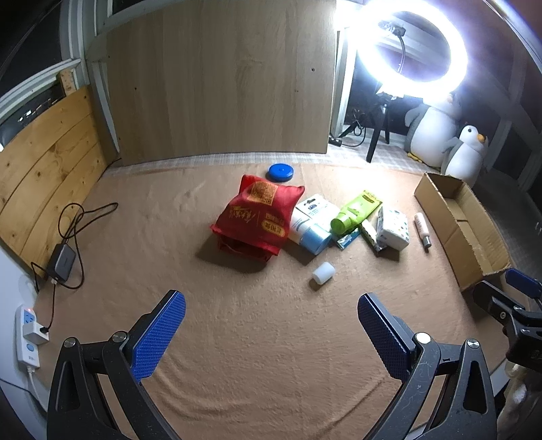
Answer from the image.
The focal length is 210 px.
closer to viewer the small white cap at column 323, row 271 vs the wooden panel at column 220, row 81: The small white cap.
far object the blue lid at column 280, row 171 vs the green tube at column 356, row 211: The blue lid.
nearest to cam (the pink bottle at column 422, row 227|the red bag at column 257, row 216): The red bag.
